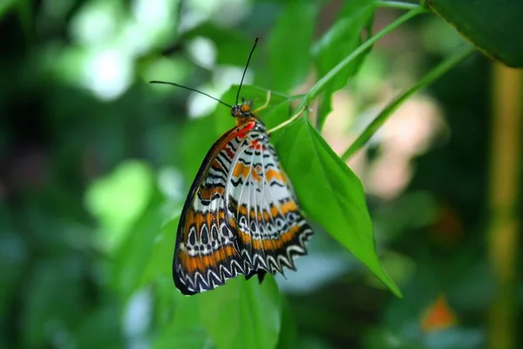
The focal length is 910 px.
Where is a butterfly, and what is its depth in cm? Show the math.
Position in the image: (239, 210)
Edge pixels: (221, 283), (256, 39)
Apparent size = sqrt((256 - 221)**2 + (283 - 39)**2) = 246 px
Real size ~ 6.2 cm
Depth = focal length * real size / apparent size = 910 * 6.2 / 246 = 22.9 cm
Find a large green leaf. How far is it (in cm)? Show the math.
Position in the image: (329, 192)
Edge pixels: (288, 126), (397, 295)
Apparent size = sqrt((397 - 288)**2 + (295 - 126)**2) = 201 px
Real size ~ 4.5 cm
Depth = focal length * real size / apparent size = 910 * 4.5 / 201 = 20.4 cm
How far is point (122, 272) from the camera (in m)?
0.309
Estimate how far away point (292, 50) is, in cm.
26.4
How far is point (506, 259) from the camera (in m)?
0.320
